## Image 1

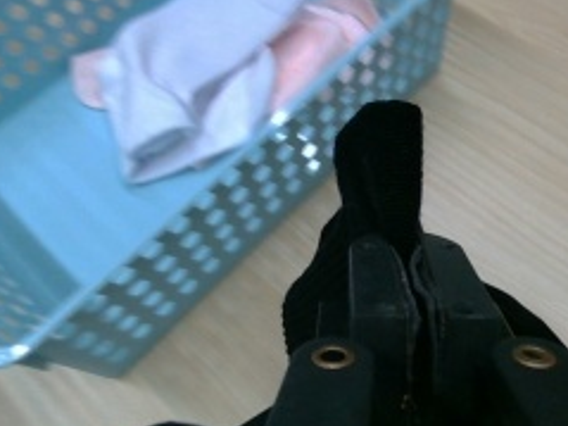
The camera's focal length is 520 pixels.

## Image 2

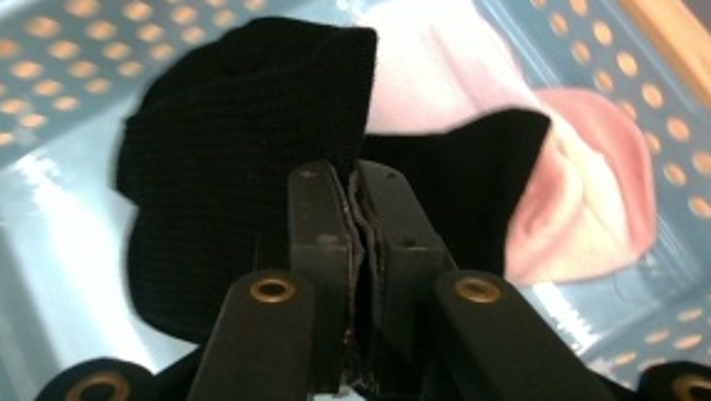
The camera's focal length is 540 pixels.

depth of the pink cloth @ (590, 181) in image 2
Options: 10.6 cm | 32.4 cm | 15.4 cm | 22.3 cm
22.3 cm
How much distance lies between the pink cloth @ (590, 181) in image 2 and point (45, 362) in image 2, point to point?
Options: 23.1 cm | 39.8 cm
23.1 cm
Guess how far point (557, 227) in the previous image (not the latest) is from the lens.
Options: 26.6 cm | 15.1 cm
26.6 cm
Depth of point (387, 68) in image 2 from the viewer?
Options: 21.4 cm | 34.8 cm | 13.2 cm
21.4 cm
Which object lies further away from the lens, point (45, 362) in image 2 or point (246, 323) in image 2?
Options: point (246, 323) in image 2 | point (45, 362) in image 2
point (45, 362) in image 2
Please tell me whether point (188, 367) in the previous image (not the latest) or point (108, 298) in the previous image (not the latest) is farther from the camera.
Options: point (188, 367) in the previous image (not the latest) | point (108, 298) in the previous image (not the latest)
point (188, 367) in the previous image (not the latest)
